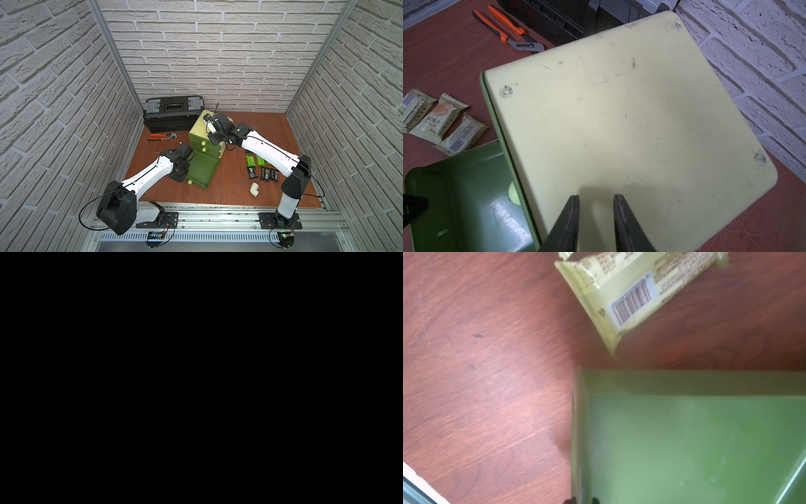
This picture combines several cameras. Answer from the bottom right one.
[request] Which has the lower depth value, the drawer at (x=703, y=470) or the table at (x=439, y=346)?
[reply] Should be the table.
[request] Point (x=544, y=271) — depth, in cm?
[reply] Its depth is about 11.1 cm.
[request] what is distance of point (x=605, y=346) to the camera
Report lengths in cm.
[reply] Its depth is about 13.5 cm.
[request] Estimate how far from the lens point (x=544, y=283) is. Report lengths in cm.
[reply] 11.3 cm.
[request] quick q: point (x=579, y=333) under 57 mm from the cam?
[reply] No.
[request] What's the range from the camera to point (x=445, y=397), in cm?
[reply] It's about 12.4 cm away.
